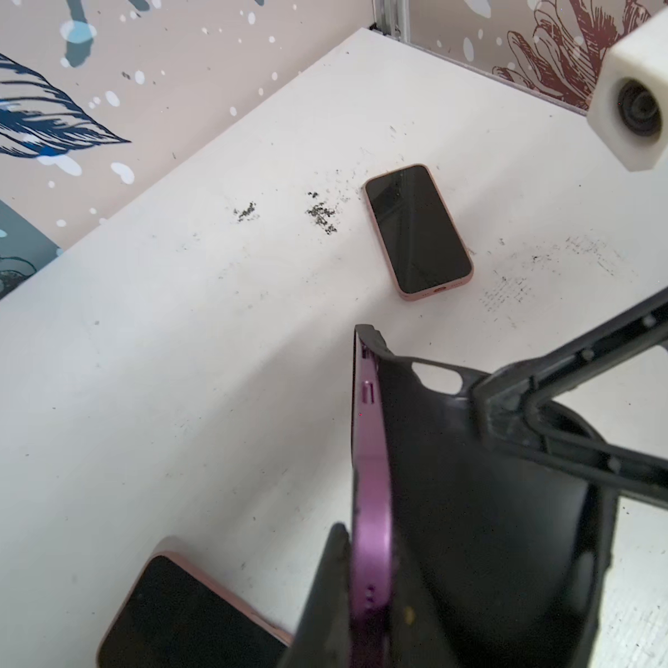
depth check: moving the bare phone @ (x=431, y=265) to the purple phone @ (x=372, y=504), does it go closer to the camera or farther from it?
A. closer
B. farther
A
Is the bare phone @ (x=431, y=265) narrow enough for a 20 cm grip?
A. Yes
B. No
A
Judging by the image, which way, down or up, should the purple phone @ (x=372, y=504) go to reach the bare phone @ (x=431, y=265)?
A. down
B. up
B
